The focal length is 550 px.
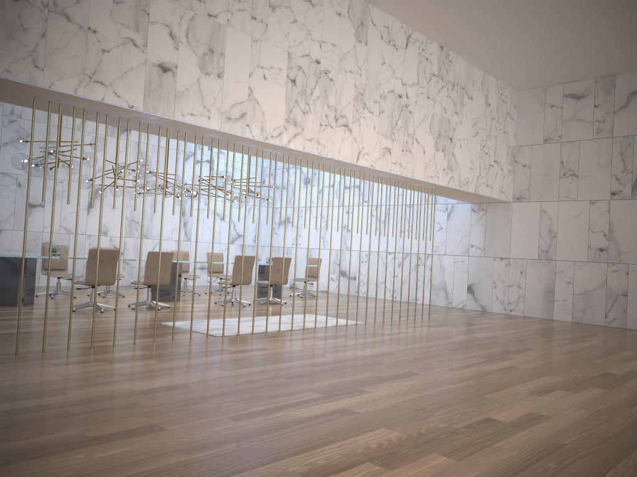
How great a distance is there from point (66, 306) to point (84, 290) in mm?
3145

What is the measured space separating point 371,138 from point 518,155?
17.1ft

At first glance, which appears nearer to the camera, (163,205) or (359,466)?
(359,466)

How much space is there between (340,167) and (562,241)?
5.62 metres

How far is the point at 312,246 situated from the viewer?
16.5m

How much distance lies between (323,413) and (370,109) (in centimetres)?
576

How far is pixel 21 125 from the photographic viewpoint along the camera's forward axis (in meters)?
12.3

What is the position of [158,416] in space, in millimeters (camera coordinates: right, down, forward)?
(-1035, 1157, 3580)

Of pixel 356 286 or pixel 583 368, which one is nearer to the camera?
pixel 583 368

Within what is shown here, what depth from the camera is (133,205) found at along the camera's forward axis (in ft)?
46.9

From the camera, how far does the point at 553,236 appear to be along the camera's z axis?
1165cm

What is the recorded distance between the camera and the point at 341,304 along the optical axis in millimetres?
12331

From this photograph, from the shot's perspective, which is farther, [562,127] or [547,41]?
[562,127]

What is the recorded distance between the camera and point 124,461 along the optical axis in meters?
2.82

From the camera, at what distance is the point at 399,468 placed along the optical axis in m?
2.92

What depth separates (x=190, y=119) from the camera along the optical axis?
620cm

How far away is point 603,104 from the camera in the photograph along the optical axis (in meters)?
11.1

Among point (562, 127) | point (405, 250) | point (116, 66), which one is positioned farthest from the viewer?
point (405, 250)

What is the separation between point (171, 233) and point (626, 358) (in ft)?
37.7

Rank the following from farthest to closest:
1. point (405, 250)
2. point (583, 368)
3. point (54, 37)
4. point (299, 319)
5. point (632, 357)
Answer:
point (405, 250) > point (299, 319) > point (632, 357) > point (583, 368) > point (54, 37)

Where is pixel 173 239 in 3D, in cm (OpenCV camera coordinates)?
(-398, 3, 1520)

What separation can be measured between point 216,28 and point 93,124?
829 centimetres

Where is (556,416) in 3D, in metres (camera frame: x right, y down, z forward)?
(1.78, 1.33, 4.12)
